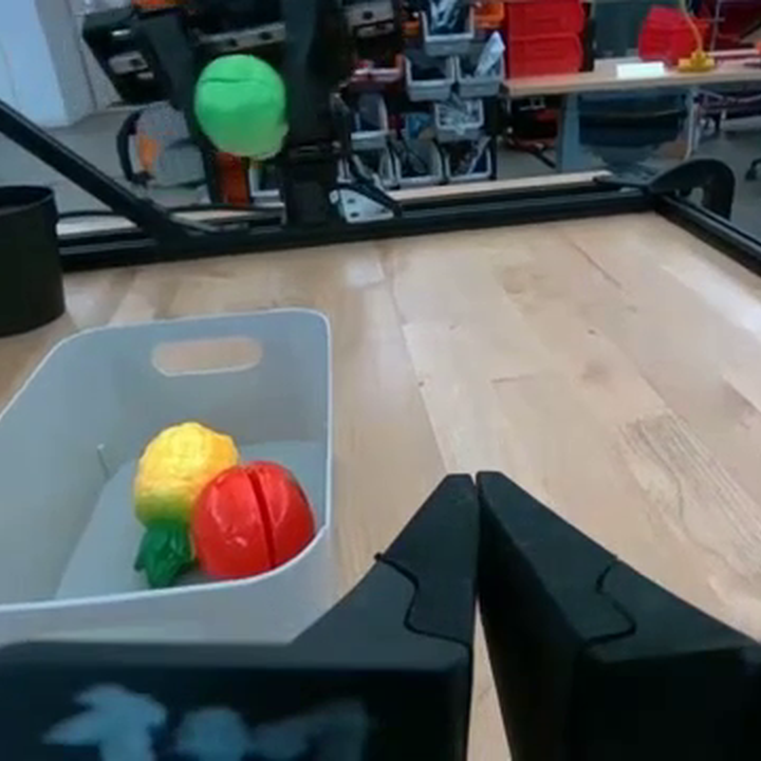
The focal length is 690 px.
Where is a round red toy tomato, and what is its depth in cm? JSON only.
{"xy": [254, 529], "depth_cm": 26.8}
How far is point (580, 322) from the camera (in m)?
0.51
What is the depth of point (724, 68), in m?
2.43
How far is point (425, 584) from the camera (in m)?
0.07
